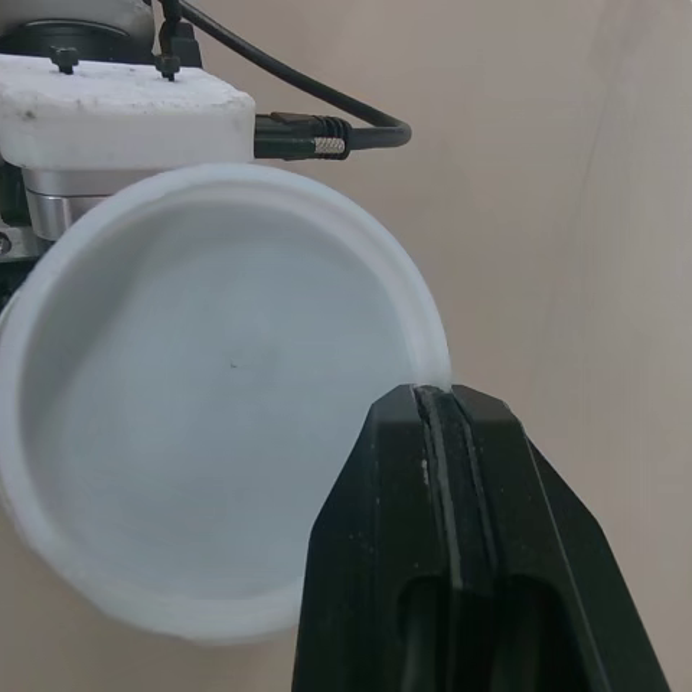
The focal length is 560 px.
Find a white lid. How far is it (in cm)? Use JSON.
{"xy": [199, 349], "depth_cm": 10.2}
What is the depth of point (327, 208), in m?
0.096
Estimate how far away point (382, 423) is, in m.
0.076
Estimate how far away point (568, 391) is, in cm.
35.9
